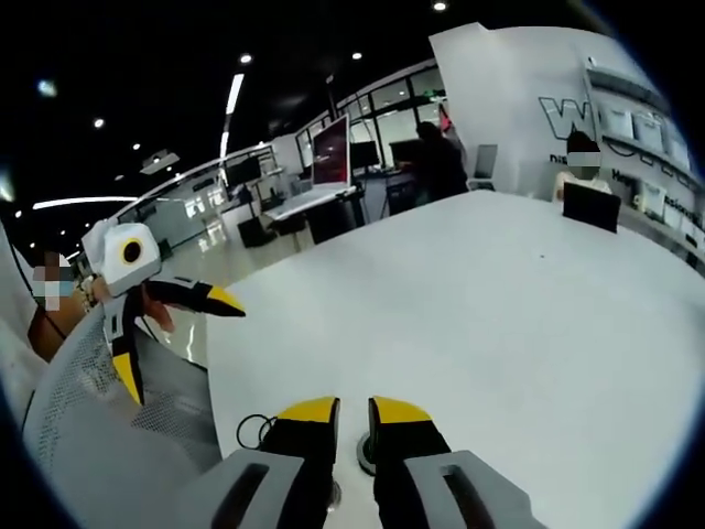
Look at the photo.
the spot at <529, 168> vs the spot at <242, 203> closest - the spot at <529, 168>
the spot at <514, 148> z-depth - 5 feet
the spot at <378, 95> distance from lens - 10 feet
